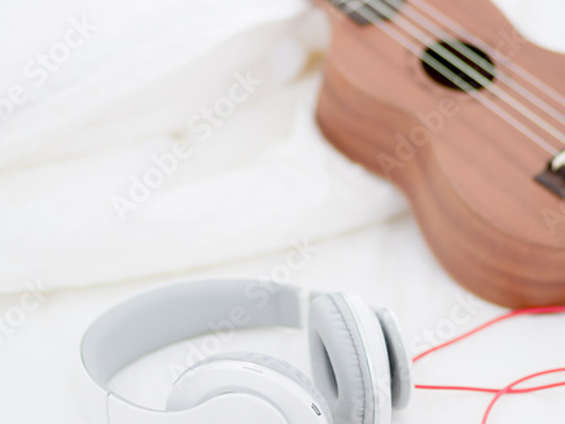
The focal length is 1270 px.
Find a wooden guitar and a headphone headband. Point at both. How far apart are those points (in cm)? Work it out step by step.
Wooden guitar: at (451, 97), depth ≈ 84.6 cm
Headphone headband: at (176, 324), depth ≈ 73.6 cm
Difference in the image plane ≈ 21.9 cm
Depth difference = 84.6 - 73.6 = 11.0 cm
Straight-line distance = sqrt(difference in the image plane^2 + depth difference^2) = sqrt(21.9^2 + 11.0^2) = 24.5 cm
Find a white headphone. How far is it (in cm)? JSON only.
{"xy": [249, 387], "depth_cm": 60.7}
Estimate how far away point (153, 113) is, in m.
0.874
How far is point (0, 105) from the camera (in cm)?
79.9
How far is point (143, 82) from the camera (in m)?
0.836
